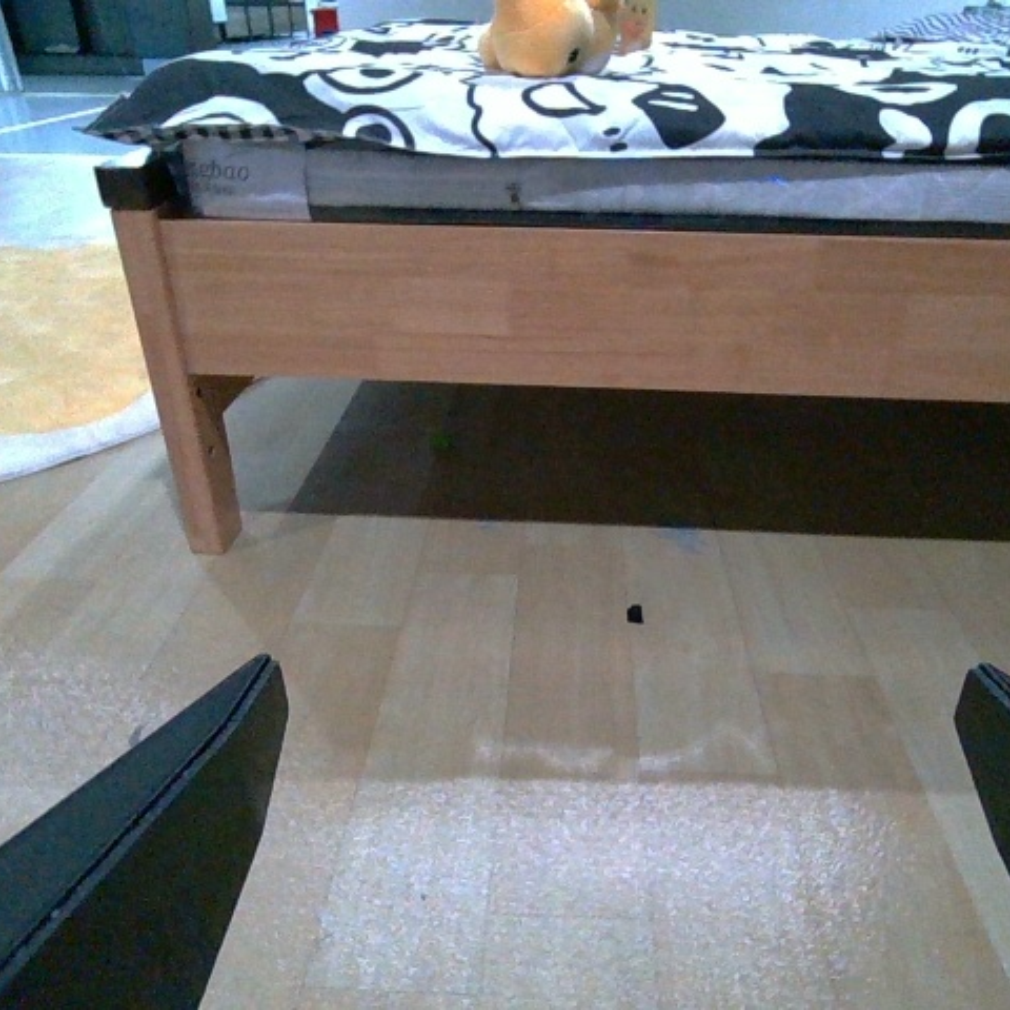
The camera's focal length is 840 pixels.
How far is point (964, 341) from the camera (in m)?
0.815
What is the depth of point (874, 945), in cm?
59.8
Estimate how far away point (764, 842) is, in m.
0.674
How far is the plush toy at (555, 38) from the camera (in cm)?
85.9
